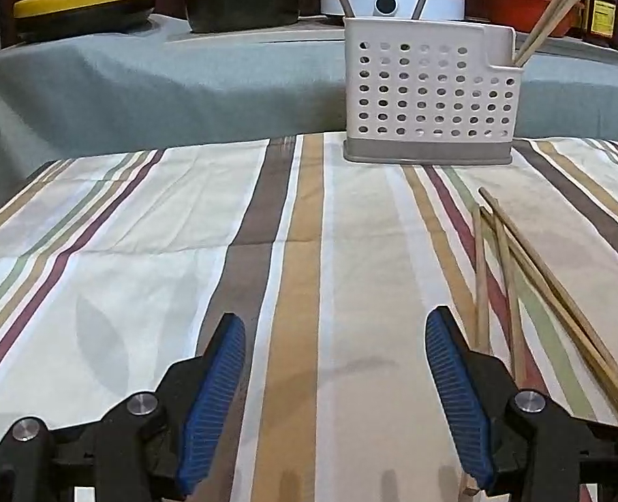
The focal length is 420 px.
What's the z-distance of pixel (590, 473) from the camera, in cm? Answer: It's 6.1 centimeters away.
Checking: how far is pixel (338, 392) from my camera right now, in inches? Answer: It's about 7.3 inches away.
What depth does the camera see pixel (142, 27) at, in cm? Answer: Around 68.7 centimeters.
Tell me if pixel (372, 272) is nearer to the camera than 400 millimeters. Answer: yes
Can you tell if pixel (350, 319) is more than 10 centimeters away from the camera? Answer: yes
